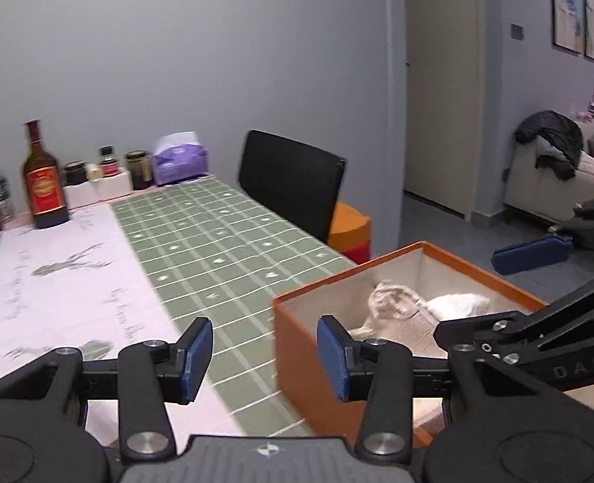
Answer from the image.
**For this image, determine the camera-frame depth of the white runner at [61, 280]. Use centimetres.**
About 61.0 centimetres

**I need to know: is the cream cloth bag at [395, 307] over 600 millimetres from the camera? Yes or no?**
No

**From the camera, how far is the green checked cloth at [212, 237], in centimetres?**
About 75.3 centimetres

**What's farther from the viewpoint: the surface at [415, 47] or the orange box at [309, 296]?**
The surface at [415, 47]

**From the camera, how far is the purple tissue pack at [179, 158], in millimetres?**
About 1049 millimetres

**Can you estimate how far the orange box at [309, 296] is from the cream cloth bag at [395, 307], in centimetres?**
About 8.7 centimetres

